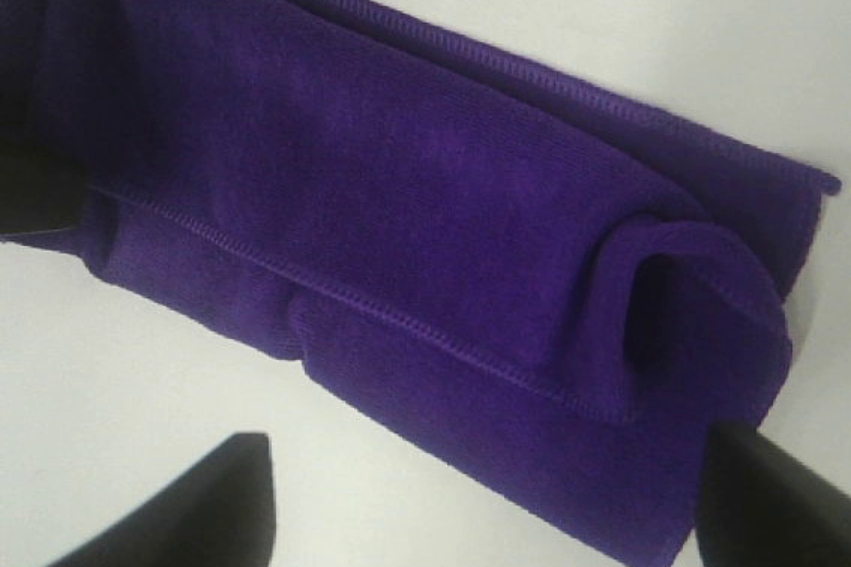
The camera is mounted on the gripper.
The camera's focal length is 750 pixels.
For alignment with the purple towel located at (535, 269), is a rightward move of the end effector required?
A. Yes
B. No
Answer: A
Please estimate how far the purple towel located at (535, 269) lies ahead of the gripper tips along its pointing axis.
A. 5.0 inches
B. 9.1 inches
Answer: A
